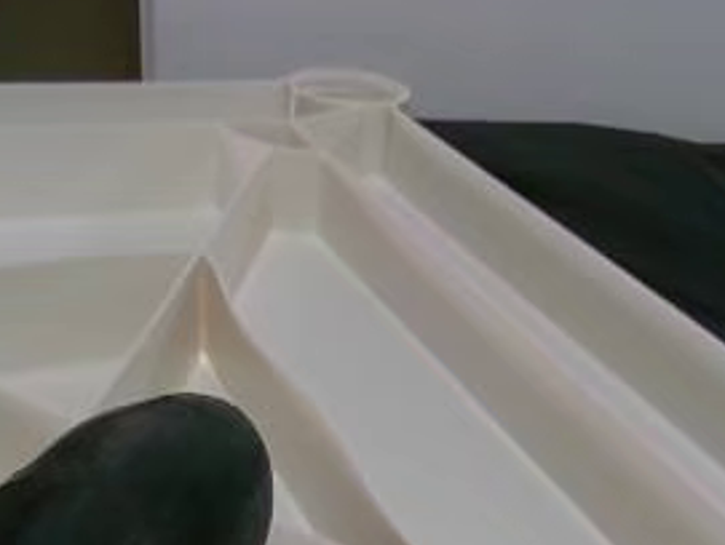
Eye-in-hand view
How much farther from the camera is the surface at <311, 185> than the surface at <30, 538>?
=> About 31.2 cm.
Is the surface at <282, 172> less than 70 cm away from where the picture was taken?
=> Yes.
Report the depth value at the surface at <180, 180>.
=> About 36.2 cm.
